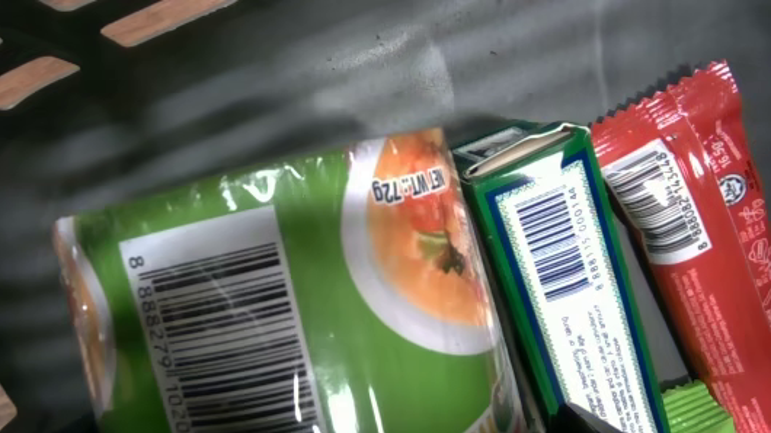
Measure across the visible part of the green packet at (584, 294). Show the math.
Real size ≈ 2.5 cm
Endpoints: (511, 316), (628, 282)
Size in the image = √((628 − 511)² + (316 − 282)²) = 122 px
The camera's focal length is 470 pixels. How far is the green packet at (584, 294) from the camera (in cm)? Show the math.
Depth = focal length × real size / size in the image = 470 × 2.5 / 122 = 9.6 cm
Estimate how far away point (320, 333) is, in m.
0.065
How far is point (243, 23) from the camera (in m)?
0.103
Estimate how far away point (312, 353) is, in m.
0.064
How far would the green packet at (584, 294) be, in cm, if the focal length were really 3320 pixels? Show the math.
Depth = focal length × real size / size in the image = 3320 × 2.5 / 122 = 68.0 cm
